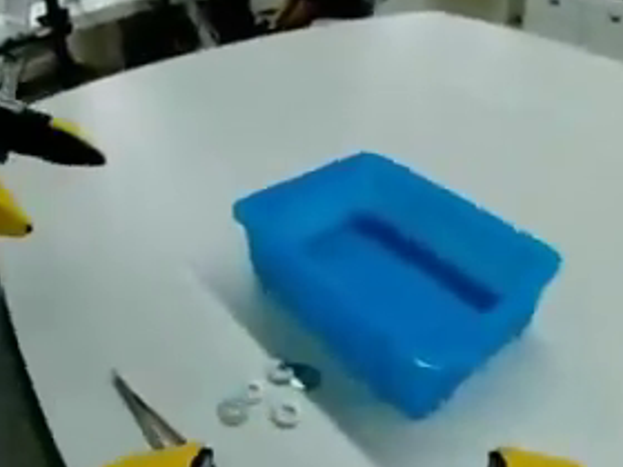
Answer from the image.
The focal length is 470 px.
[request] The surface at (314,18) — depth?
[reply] Approx. 1979 mm
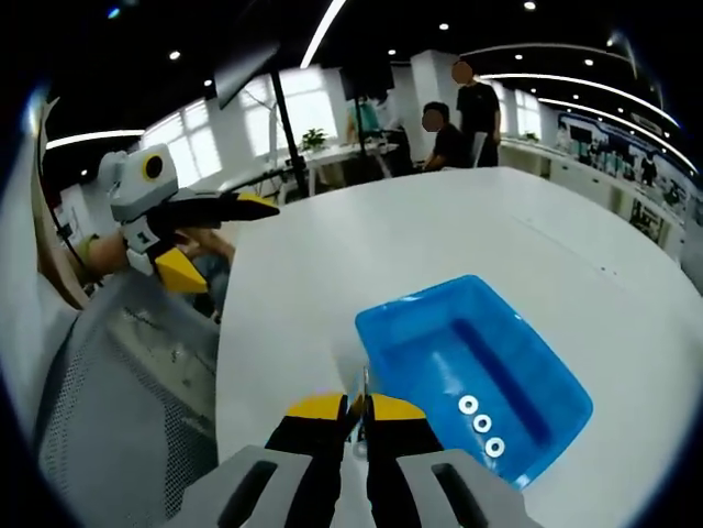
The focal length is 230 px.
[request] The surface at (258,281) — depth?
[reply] Approx. 350 mm
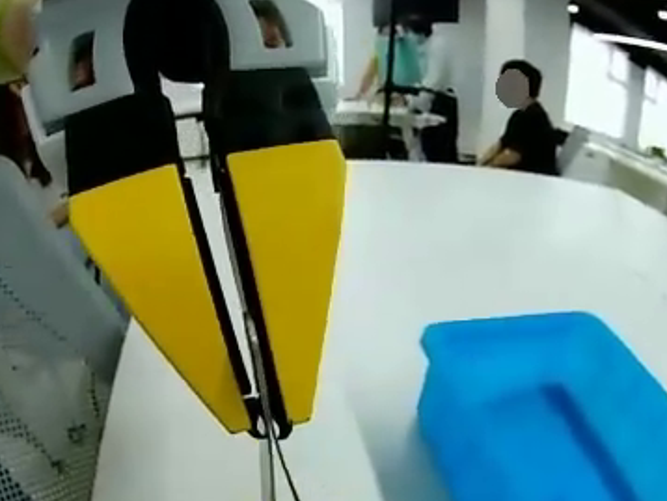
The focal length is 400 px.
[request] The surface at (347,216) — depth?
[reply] Approx. 465 mm
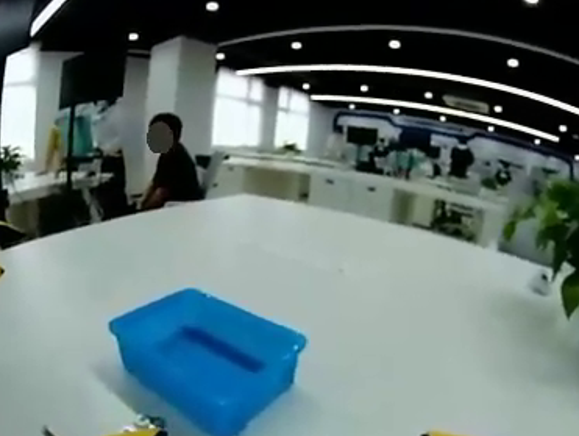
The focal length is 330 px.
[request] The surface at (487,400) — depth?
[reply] Approx. 276 mm
